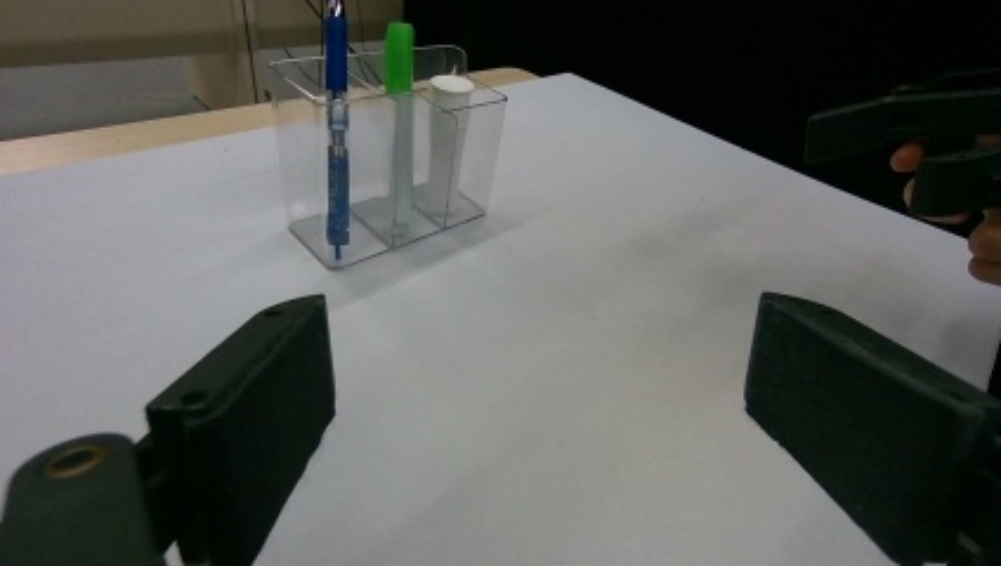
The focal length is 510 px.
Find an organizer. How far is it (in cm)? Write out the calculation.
Location: (407, 208)
Edges: (280, 166), (496, 145)
Apparent span = sqrt((496 - 280)^2 + (166 - 145)^2) = 217 px
Real span ≈ 13.1 cm
Distance = focal length * real span / apparent span = 510 * 13.1 / 217 = 30.8 cm
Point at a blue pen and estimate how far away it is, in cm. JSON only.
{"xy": [338, 206], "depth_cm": 27.7}
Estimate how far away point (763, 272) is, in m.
0.373
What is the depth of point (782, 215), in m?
0.450
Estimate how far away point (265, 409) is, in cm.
7.4
